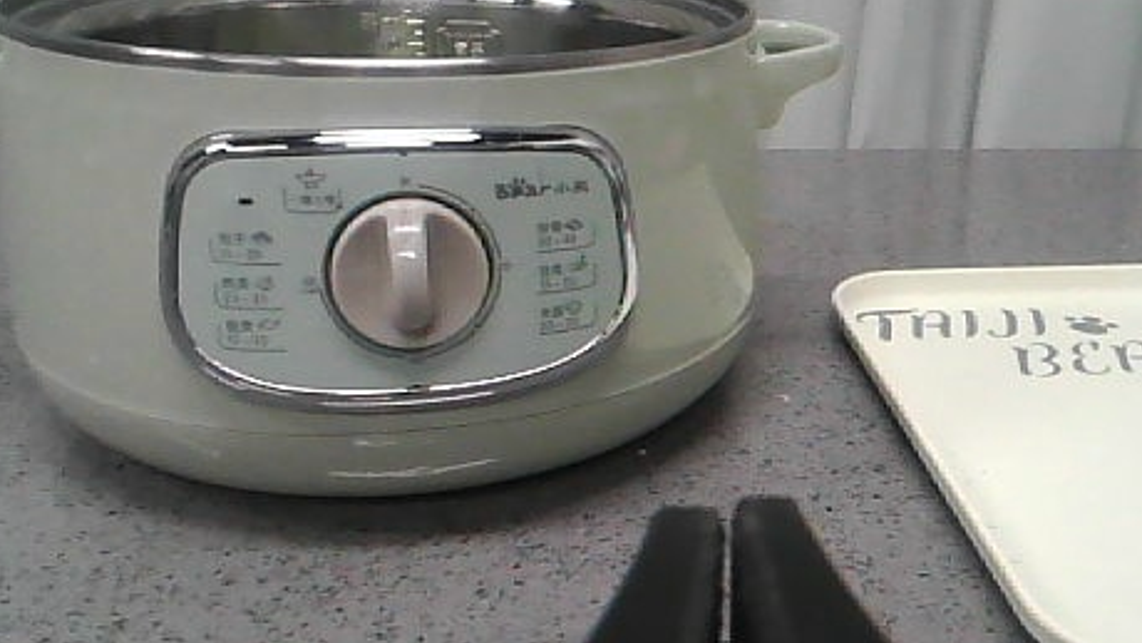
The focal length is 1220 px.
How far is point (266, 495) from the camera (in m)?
0.37
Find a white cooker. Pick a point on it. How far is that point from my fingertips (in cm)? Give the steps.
Where the fingertips would meet: pixel (717, 583), depth ~ 12.0 cm
White cooker: pixel (361, 222), depth ~ 30.4 cm
Forward = object depth - fingertip depth = 30.4 - 12.0 = 18.4 cm
Right of the fingertips ~ -8.8 cm
Down from the fingertips ~ -4.4 cm
Total distance = sqrt(forward**2 + right**2 + down**2) = sqrt(18.4**2 + (-8.8)**2 + (-4.4)**2) = 20.9 cm
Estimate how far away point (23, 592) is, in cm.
32.2
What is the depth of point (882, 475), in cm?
39.5
